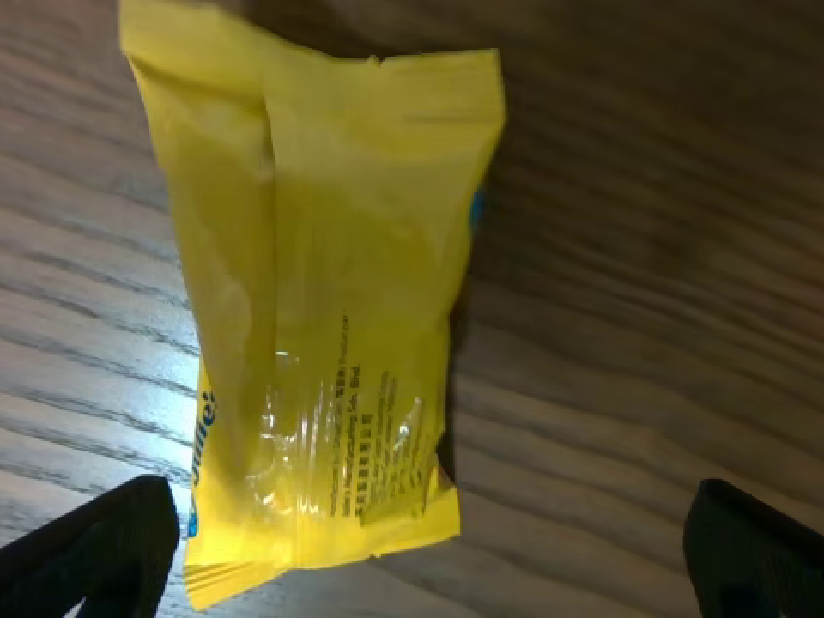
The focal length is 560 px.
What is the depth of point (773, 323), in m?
0.14
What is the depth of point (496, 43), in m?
0.11
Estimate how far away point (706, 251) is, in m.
0.13
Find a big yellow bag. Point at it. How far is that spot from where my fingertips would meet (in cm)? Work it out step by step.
Where the fingertips would meet: pixel (421, 507), depth: about 9.5 cm
Big yellow bag: pixel (325, 151), depth: about 8.7 cm
Forward = object depth - fingertip depth = 8.7 - 9.5 = -0.8 cm
Right of the fingertips: about -1.5 cm
Down from the fingertips: about -5.8 cm
Straight-line distance = sqrt(forward^2 + right^2 + down^2) = sqrt((-0.8)^2 + (-1.5)^2 + (-5.8)^2) = 6.0 cm
